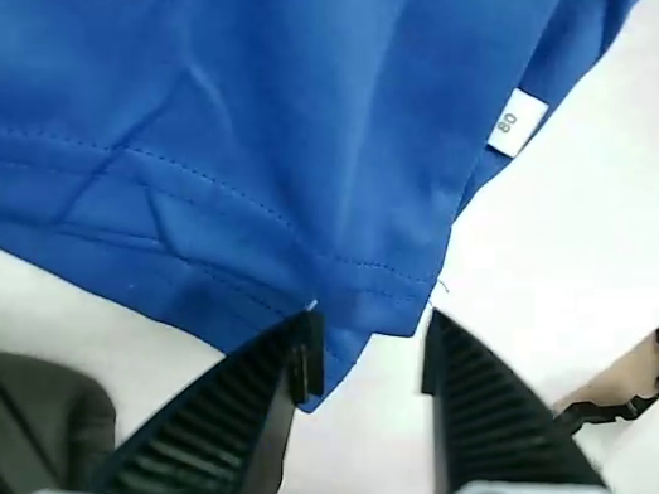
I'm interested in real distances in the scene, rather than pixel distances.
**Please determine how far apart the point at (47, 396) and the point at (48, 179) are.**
5.6 centimeters.

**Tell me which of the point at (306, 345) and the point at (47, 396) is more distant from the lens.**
The point at (47, 396).

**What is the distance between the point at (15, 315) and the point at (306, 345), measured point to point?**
7.9 centimeters.

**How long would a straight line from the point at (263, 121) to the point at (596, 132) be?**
9.0 centimeters.

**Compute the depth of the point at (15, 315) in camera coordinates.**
14.8 centimeters.

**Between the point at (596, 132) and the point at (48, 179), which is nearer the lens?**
The point at (48, 179).

